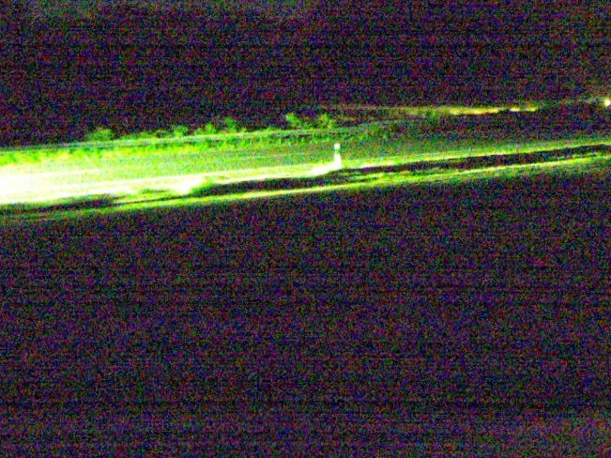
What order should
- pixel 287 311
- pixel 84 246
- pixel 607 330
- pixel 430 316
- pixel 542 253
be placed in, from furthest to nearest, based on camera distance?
pixel 84 246
pixel 542 253
pixel 287 311
pixel 430 316
pixel 607 330

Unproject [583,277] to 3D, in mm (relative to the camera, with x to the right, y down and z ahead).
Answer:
(4724, 766, 16108)

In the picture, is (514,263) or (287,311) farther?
(514,263)

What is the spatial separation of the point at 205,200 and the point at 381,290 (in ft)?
56.2

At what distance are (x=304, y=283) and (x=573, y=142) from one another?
43070mm

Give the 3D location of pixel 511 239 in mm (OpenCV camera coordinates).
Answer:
(4659, 201, 21240)

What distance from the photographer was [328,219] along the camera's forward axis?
1037 inches

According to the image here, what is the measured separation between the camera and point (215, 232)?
24174 millimetres

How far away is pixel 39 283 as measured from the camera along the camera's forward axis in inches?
698

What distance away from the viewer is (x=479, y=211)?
27.0m

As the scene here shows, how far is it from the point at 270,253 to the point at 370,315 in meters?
7.37

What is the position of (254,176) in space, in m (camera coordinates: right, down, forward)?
(-2.14, -2.13, 38.60)

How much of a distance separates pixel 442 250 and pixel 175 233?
751 centimetres

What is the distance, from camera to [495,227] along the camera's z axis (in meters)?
23.8

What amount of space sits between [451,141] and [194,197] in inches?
1012

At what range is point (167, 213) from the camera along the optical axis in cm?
2798

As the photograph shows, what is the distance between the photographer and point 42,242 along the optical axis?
22.9 m

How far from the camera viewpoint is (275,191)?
34674 millimetres

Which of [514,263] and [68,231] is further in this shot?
[68,231]

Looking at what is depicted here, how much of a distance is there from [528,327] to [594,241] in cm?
942

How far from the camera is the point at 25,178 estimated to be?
124 ft

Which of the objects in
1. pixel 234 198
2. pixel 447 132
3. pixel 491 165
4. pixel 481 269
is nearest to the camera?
pixel 481 269

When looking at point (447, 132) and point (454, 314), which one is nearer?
point (454, 314)
